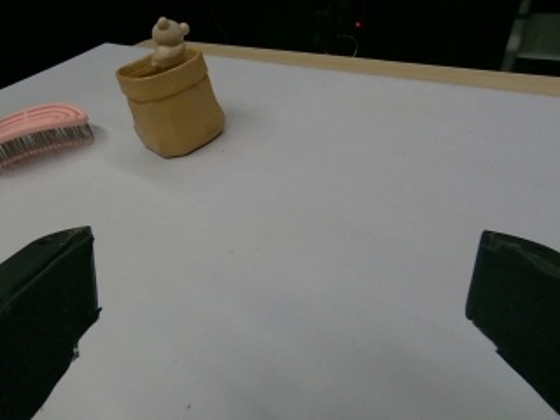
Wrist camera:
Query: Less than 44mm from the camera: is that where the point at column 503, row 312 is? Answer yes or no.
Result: No.
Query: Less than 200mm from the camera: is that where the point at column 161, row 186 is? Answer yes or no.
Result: No.
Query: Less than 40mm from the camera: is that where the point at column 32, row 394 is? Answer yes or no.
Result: No.
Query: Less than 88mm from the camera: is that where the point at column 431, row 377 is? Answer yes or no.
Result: No.
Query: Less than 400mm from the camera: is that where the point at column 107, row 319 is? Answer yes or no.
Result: Yes.
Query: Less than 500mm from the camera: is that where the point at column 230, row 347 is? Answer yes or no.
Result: Yes.
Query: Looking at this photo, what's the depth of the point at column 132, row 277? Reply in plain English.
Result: The distance from the camera to the point at column 132, row 277 is 236mm.
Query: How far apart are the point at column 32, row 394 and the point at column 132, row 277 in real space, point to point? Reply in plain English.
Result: The distance from the point at column 32, row 394 to the point at column 132, row 277 is 183mm.
